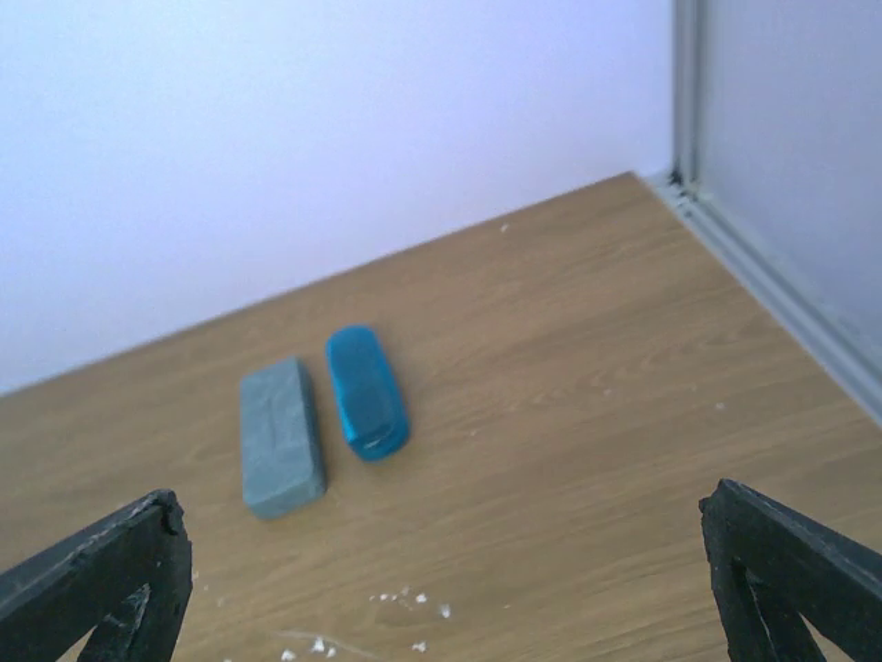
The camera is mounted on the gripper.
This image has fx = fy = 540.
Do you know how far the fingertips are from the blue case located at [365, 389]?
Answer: It's 40.1 cm.
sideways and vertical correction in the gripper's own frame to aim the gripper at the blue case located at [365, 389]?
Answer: Shift 7.1 cm to the left and 19.1 cm down.
